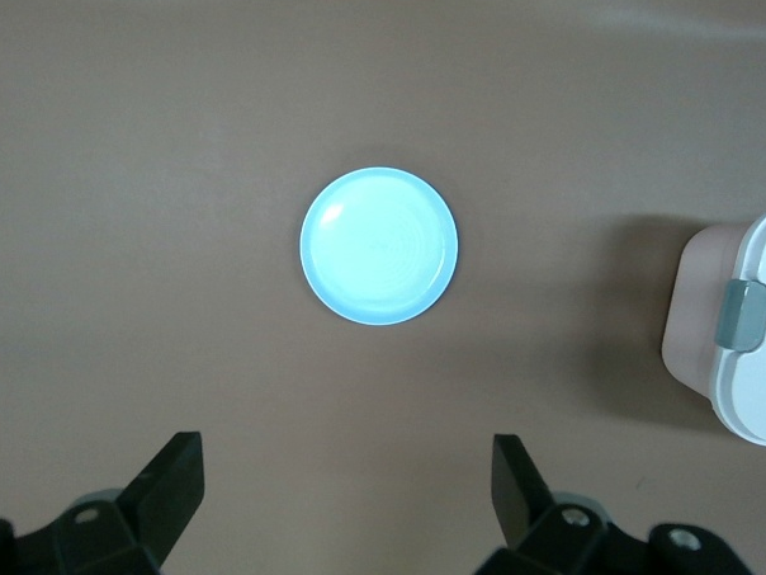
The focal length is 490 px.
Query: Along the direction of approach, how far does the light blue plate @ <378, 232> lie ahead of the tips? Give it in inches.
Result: 17.2
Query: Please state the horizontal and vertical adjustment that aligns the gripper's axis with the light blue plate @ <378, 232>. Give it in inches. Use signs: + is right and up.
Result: (0.4, 3.0)
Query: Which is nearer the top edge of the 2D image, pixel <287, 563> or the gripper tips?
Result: the gripper tips
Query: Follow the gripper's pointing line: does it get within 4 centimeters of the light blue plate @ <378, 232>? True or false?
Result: false
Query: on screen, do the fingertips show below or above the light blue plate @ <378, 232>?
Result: below
